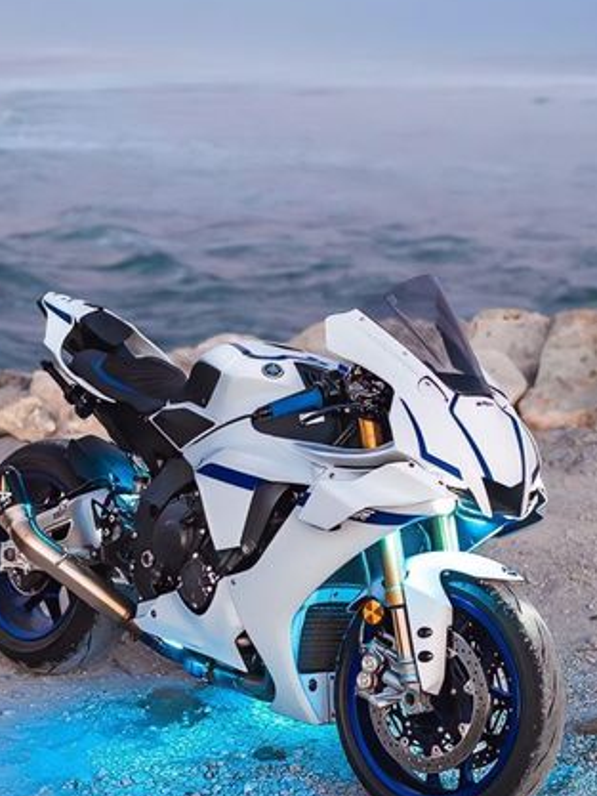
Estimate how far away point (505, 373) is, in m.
7.602
